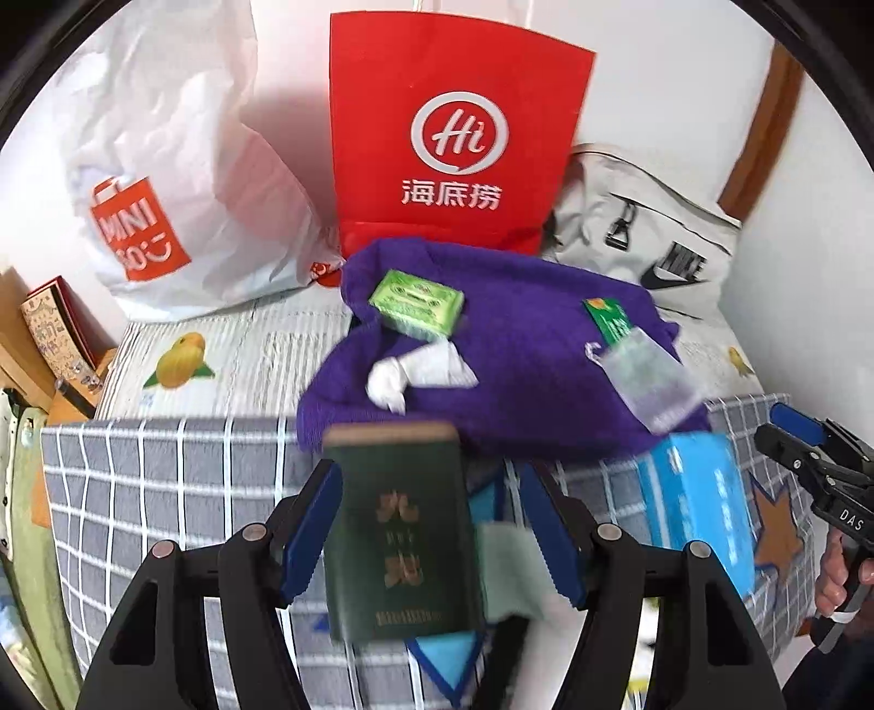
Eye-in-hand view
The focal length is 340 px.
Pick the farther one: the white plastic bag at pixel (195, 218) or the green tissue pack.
The green tissue pack is deeper.
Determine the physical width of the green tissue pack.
7.5 cm wide.
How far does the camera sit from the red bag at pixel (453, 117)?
Maybe 22.3 cm.
